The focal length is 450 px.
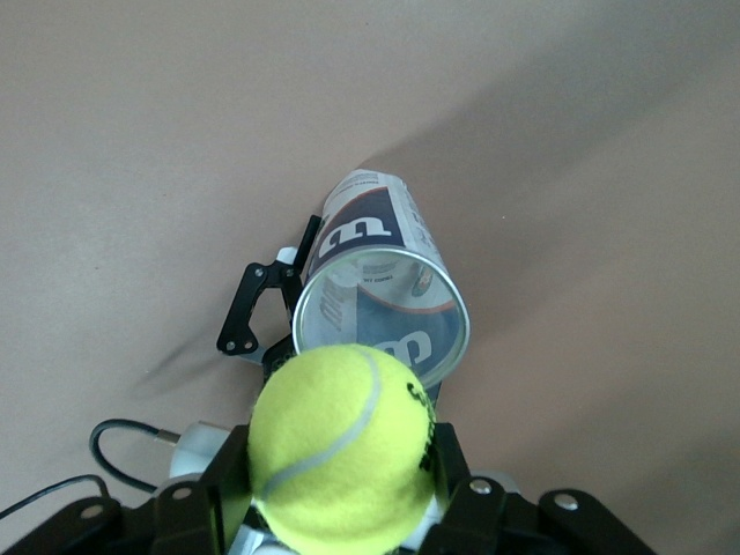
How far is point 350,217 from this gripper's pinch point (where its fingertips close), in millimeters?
109

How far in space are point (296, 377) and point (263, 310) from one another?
26.6 centimetres

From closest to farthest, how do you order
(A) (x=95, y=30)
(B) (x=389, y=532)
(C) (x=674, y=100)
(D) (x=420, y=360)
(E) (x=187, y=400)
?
(B) (x=389, y=532)
(D) (x=420, y=360)
(A) (x=95, y=30)
(C) (x=674, y=100)
(E) (x=187, y=400)

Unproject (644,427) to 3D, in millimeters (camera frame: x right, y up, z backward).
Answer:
(298, -162, -486)

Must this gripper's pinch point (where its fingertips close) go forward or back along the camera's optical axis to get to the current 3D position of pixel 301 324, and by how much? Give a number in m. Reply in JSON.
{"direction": "forward", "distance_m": 0.028}

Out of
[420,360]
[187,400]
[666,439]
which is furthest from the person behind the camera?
[666,439]

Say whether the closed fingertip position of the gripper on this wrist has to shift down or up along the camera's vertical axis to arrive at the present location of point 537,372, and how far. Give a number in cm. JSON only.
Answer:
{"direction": "down", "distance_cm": 3.5}

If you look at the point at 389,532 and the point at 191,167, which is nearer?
the point at 389,532

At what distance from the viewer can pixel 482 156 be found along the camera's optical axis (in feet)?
1.201

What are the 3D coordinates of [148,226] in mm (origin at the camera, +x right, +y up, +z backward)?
(-188, 45, -374)

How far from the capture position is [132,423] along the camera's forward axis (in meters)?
0.448

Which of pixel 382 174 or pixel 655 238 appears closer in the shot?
pixel 382 174

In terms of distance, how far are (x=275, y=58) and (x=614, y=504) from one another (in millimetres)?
600

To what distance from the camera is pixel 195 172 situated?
359 mm

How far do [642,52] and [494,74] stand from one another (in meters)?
0.114

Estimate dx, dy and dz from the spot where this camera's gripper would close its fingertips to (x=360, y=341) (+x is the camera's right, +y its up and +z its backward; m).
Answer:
(0.005, 0.031, -0.044)

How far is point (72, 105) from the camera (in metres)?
0.335

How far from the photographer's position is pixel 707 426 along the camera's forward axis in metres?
0.489

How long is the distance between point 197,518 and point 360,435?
4.8cm

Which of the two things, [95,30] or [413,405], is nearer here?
[413,405]

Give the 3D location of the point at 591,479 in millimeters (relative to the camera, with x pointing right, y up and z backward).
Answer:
(253, -231, -513)

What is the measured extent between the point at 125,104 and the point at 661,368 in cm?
54.6

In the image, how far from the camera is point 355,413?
0.435 feet

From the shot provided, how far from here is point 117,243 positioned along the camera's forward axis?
0.378m

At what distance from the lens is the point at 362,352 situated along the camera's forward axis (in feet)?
0.500

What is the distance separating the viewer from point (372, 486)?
12.8 centimetres

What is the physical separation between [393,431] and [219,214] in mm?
292
